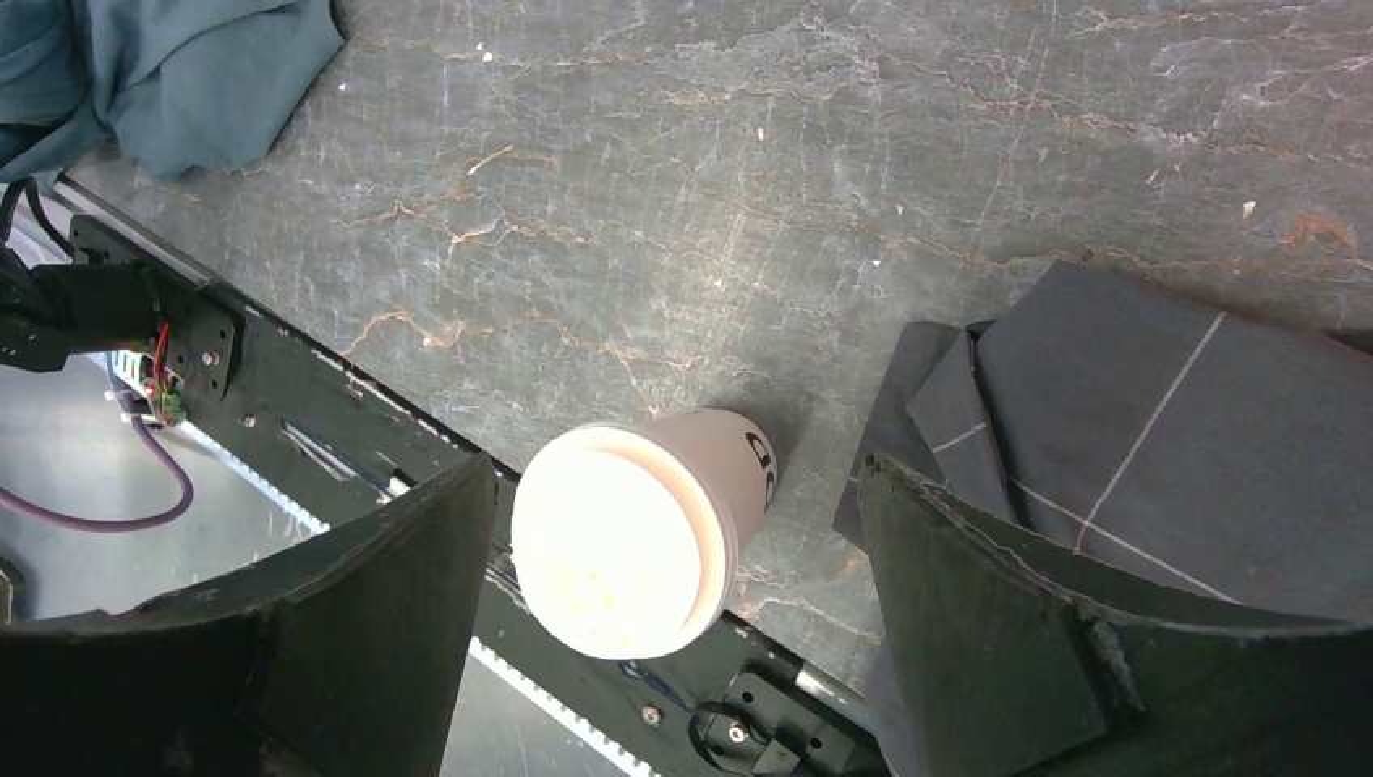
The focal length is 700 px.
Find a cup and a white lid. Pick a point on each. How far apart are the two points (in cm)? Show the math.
Cup: pixel (641, 494), depth ≈ 24.0 cm
White lid: pixel (603, 538), depth ≈ 25.3 cm
Offset in the image plane ≈ 2.3 cm
Depth offset = 25.3 - 24.0 = 1.3 cm
Total distance = sqrt(offset in the image plane^2 + depth offset^2) = sqrt(2.3^2 + 1.3^2) = 2.6 cm
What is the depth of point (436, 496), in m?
0.115
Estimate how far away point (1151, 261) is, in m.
0.268
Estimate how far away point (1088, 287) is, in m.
0.248
